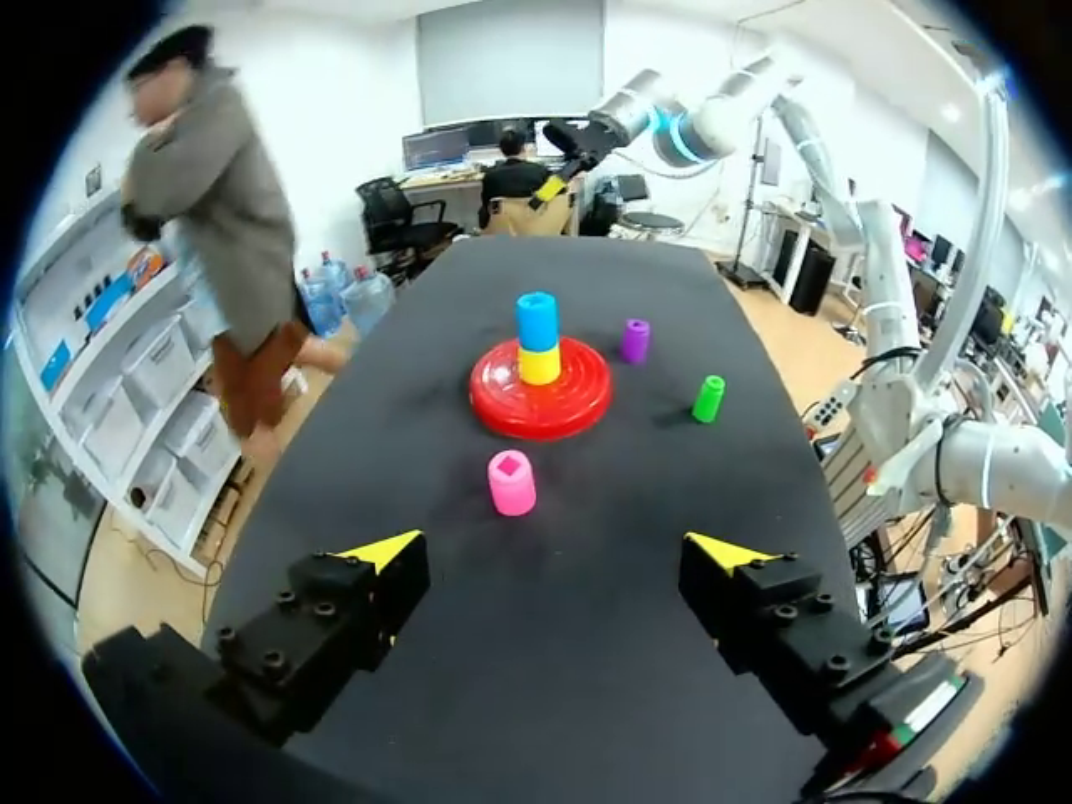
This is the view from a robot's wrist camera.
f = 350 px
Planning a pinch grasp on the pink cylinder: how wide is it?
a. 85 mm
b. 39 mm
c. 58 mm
b. 39 mm
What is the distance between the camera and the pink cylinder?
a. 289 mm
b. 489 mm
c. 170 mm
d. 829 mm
a. 289 mm
